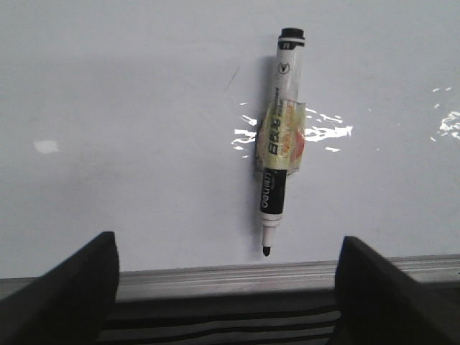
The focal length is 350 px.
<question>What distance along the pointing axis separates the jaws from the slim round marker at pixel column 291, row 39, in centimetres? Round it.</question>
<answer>~11 centimeters</answer>
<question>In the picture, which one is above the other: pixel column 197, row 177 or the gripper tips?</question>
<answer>pixel column 197, row 177</answer>
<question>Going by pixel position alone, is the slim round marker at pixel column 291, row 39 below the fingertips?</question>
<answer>no</answer>
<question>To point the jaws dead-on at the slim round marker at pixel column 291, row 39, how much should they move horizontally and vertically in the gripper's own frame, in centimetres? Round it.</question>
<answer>4 centimeters to the right / 6 centimeters up</answer>
